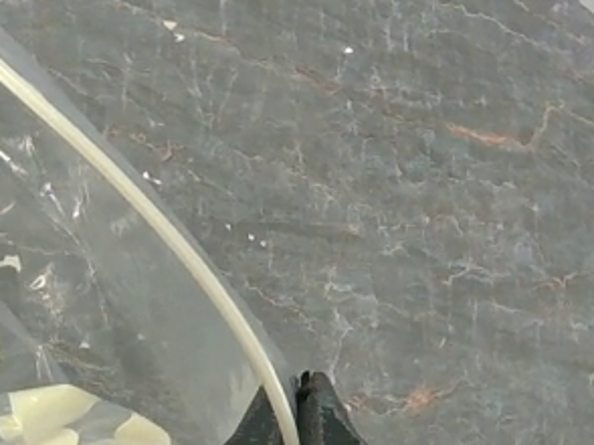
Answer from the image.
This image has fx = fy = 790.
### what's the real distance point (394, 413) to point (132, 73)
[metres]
About 0.222 m apart.

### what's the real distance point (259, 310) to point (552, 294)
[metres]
About 0.226 m apart.

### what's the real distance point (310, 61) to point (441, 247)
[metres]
About 0.132 m apart.

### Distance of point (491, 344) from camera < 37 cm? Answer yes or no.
No

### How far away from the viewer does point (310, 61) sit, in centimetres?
It's 44.1 cm away.

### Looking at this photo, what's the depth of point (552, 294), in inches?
Roughly 20.3 in.

